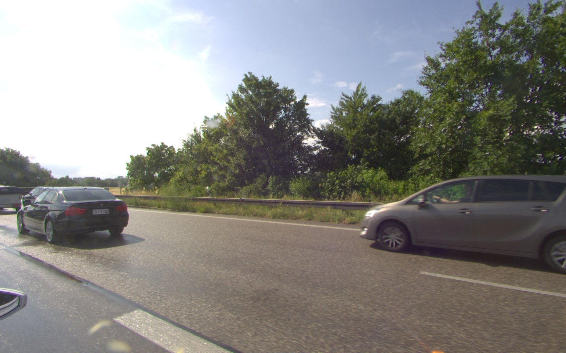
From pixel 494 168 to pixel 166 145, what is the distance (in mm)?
32564

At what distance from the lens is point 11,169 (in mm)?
58878

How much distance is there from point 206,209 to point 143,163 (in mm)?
21027

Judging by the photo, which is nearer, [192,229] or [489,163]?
[192,229]

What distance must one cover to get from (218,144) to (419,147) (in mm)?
13455

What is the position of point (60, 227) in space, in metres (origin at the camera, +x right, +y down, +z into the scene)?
(-5.52, 1.08, 7.16)

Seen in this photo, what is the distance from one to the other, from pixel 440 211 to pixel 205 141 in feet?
70.2

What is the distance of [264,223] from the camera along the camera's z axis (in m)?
11.1

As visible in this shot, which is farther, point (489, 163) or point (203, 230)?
point (489, 163)

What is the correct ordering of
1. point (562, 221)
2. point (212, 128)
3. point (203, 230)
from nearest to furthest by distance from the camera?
point (562, 221)
point (203, 230)
point (212, 128)

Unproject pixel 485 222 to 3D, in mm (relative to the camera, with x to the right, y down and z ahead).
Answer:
(3700, 710, 5292)

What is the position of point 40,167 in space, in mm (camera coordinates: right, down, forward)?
(-52993, -2986, 63180)

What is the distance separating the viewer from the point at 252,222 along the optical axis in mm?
11320

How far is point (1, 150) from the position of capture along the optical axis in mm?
59074

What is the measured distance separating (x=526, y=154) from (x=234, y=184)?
1599 centimetres

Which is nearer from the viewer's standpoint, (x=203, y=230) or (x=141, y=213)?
(x=203, y=230)

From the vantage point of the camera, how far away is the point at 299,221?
11952 millimetres

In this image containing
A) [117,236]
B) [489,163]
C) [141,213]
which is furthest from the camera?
[141,213]

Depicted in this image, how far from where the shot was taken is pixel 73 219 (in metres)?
6.98

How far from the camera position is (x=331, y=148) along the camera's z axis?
1910 cm

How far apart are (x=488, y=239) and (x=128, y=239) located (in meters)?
8.44

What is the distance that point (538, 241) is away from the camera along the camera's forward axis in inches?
191

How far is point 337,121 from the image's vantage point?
19.8m
